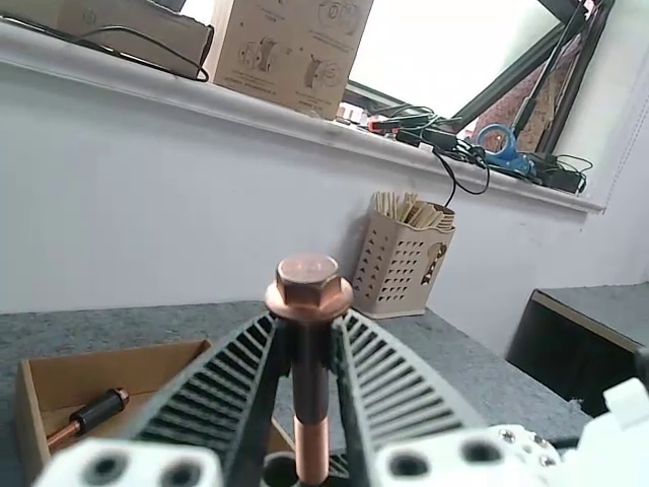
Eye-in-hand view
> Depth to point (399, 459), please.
7.2 cm
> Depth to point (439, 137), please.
81.7 cm
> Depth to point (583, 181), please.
121.0 cm
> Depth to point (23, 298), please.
46.3 cm
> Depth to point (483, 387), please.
62.3 cm
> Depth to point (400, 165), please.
73.5 cm
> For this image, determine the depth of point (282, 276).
10.9 cm
